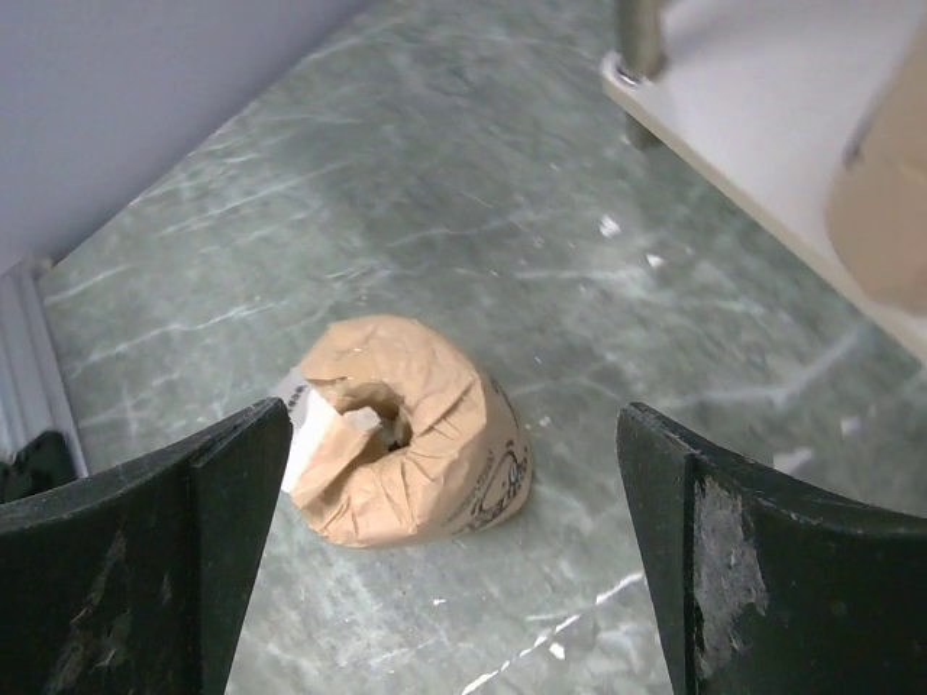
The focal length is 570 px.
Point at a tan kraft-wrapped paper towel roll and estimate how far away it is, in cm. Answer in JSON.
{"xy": [458, 478], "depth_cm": 24.2}
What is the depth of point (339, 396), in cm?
26.4
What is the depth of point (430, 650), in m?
0.336
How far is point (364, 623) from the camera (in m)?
0.352
